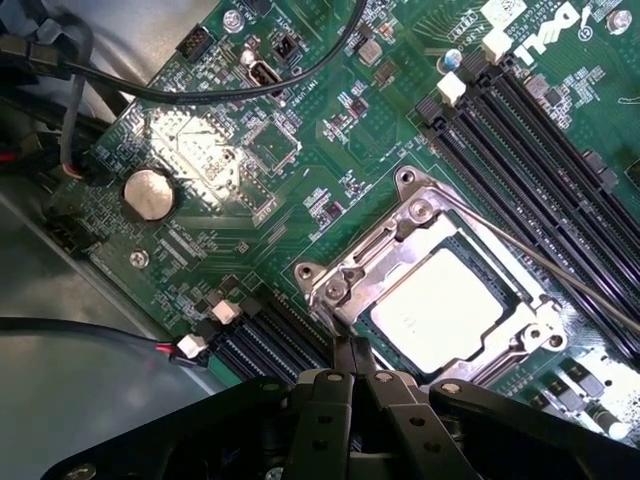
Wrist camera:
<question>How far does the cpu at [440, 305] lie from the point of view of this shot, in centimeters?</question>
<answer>15.6</answer>
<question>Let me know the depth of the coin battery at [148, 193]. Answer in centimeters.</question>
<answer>15.5</answer>
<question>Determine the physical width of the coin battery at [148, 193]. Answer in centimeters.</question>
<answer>2.2</answer>
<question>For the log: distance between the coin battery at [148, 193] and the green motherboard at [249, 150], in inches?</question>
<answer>1.7</answer>
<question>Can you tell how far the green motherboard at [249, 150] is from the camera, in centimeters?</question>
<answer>15.5</answer>
